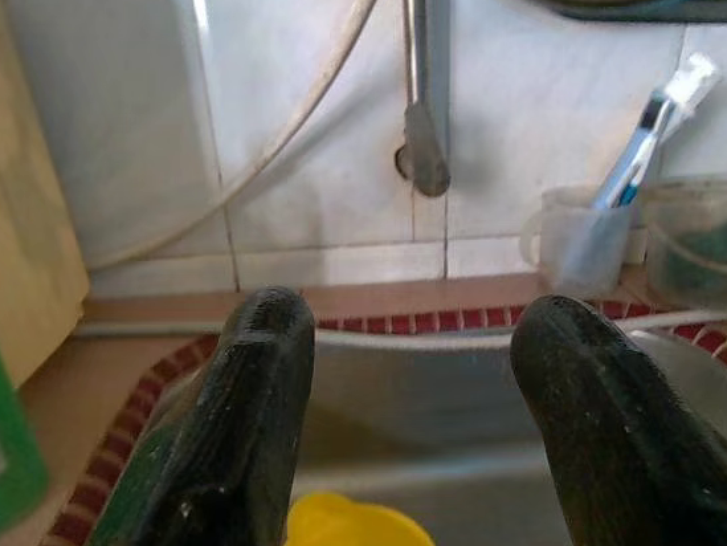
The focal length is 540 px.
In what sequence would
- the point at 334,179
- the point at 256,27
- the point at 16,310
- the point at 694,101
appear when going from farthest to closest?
the point at 334,179 > the point at 256,27 > the point at 694,101 > the point at 16,310

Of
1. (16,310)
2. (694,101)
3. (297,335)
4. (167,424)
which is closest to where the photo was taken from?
(167,424)

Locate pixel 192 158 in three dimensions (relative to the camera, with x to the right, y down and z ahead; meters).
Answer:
(-0.140, -0.094, 0.441)

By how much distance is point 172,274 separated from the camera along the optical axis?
0.48 metres

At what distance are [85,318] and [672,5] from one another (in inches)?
20.52

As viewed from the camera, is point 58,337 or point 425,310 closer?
point 58,337

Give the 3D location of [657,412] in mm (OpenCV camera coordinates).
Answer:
(37, 18, 65)

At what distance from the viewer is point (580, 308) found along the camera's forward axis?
0.314ft

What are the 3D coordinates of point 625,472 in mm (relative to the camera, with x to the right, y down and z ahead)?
(33, 25, 64)

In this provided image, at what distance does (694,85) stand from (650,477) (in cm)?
38.7

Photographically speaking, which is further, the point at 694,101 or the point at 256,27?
the point at 256,27

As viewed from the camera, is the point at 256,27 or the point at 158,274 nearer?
the point at 256,27

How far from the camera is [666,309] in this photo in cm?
41.0

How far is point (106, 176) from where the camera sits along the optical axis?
0.44 metres

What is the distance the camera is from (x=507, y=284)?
474 millimetres

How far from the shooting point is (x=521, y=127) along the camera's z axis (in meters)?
0.45

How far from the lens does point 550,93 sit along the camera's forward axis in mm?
435

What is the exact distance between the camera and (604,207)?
1.340 feet

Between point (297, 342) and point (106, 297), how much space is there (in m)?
0.45

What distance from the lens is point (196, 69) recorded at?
0.41 m

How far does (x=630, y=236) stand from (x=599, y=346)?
39.2 centimetres

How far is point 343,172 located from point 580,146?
0.20 m

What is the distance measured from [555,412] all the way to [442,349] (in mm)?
325
